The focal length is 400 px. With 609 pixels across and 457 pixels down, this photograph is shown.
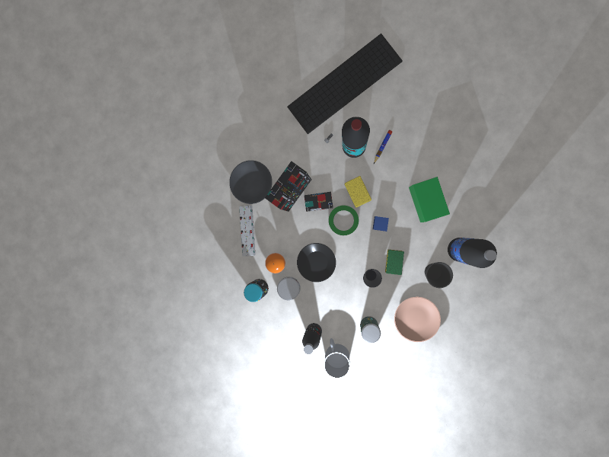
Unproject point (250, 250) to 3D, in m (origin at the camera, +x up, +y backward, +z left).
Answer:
(-0.084, -1.482, 0.200)

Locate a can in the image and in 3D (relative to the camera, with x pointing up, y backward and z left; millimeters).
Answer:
[370,330], at (-346, -1355, -224)

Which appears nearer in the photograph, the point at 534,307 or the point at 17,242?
the point at 534,307

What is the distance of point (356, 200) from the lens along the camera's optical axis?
145.0cm

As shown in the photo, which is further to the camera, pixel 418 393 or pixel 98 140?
pixel 98 140

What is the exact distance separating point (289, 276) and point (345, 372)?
397mm

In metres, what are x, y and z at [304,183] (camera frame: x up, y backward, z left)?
(0.159, -1.418, -0.001)

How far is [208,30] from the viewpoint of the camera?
5.046 feet

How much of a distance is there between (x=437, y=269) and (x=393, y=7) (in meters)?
0.97

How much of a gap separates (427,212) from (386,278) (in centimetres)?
28.6

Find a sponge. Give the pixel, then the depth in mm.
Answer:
[394,262], 1429 mm

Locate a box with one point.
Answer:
[318,201]

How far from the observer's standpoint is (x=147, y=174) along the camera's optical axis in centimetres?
156.4

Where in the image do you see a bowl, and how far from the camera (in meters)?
[250,182], 1.517 meters

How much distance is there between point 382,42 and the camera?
4.769 ft

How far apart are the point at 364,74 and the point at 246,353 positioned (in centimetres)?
113.5

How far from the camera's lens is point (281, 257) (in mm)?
1457

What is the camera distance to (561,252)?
4.616ft

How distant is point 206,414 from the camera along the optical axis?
5.051 feet

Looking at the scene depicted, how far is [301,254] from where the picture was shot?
1.48 m
